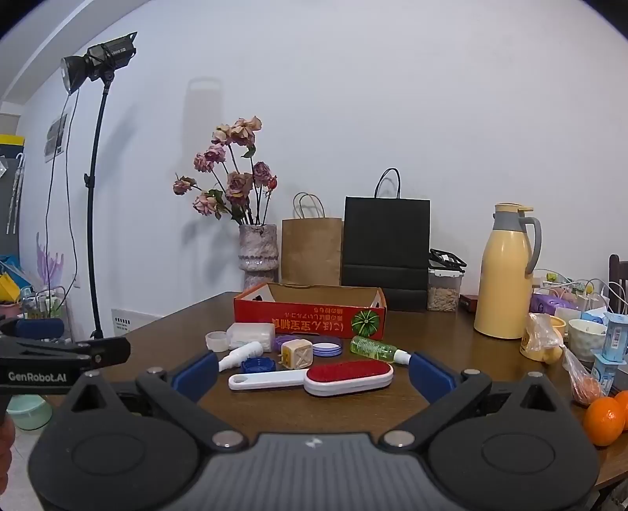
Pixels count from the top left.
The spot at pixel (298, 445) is 17.5cm above the work surface.
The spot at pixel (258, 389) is 0.0cm above the work surface.
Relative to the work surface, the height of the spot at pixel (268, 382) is 1.7cm.
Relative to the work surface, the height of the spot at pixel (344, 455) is 17.5cm.
